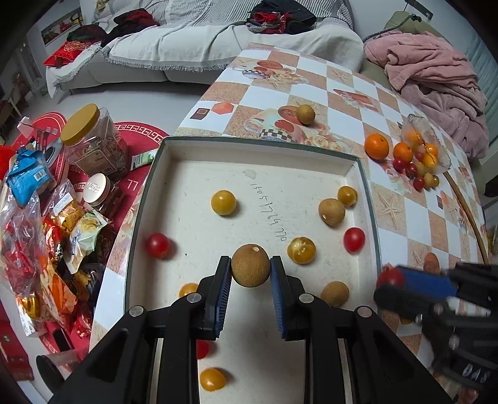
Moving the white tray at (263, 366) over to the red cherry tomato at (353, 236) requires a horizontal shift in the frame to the right.
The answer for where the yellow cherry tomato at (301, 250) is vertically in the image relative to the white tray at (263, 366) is up.
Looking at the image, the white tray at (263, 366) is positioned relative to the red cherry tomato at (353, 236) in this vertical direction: down.
